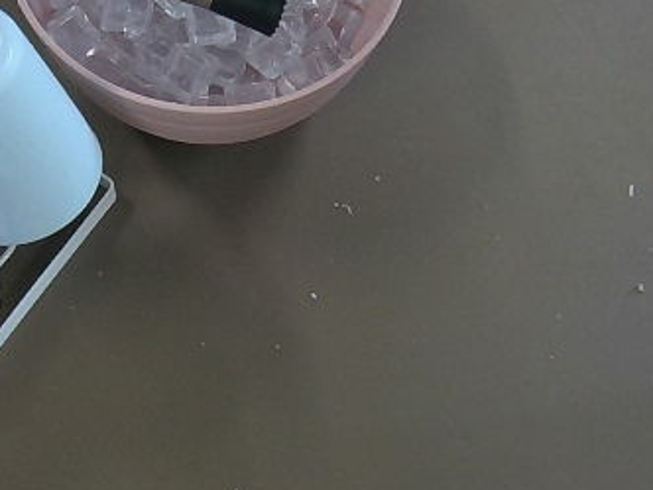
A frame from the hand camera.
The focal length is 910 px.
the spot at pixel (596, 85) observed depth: 56.7 cm.
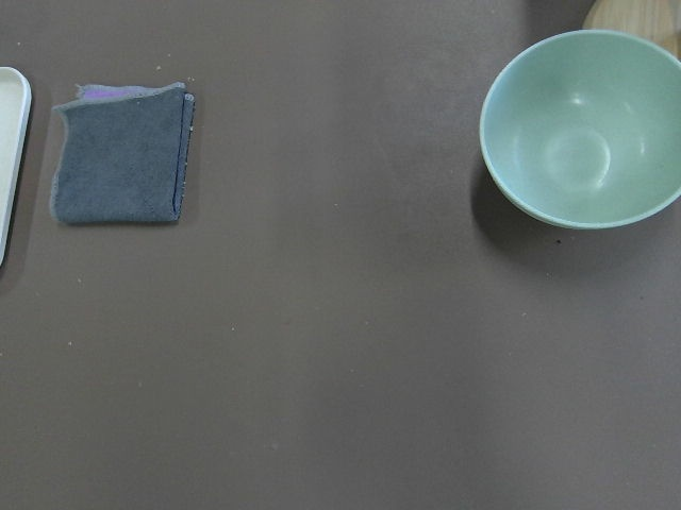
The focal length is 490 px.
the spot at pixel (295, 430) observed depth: 37.2 cm.
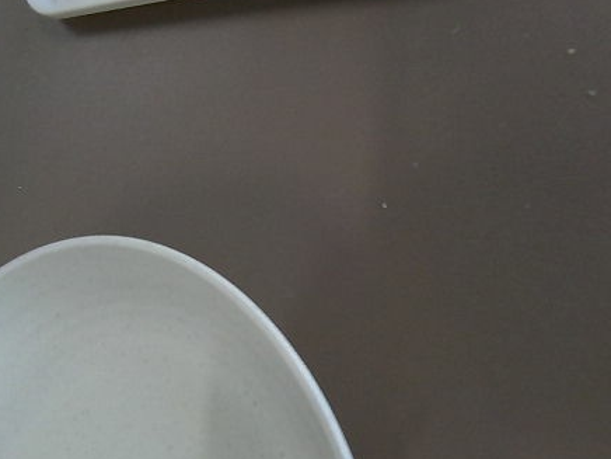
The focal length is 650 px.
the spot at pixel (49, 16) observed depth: 37.2 cm.
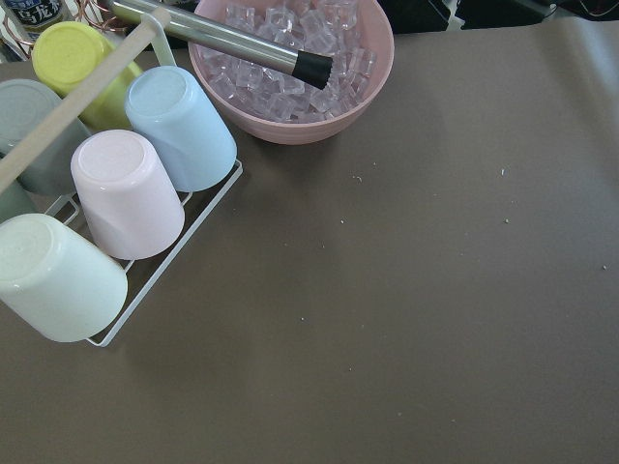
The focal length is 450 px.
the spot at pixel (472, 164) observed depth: 51.3 cm.
